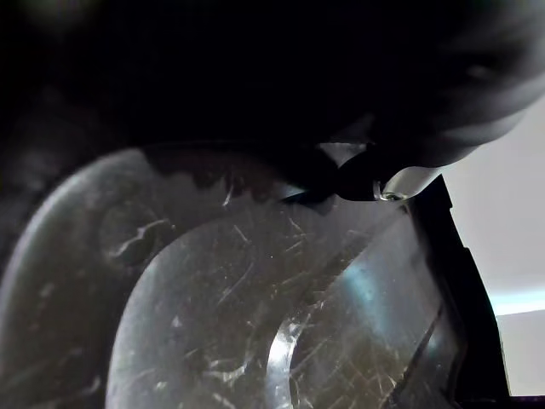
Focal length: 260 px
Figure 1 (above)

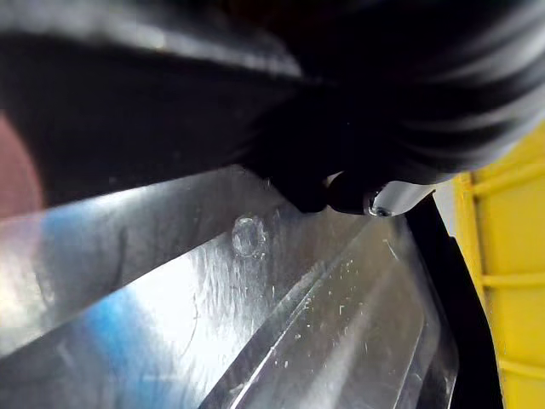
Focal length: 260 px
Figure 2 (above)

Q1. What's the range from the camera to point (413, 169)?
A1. 7.0 cm

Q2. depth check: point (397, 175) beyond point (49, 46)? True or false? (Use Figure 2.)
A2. true

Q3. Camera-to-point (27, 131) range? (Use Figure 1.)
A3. 6.1 cm

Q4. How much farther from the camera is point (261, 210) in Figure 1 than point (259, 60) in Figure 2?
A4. 4.7 cm

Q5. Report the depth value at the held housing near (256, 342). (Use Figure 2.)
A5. 7.5 cm

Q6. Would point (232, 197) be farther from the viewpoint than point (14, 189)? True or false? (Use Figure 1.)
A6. true

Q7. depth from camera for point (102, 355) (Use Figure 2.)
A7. 5.0 cm

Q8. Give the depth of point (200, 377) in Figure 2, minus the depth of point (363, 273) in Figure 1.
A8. -5.7 cm

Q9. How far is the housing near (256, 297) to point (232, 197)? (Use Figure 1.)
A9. 3.5 cm

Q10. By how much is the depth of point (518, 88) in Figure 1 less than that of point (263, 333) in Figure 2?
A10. 2.7 cm

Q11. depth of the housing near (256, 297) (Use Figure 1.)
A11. 8.8 cm

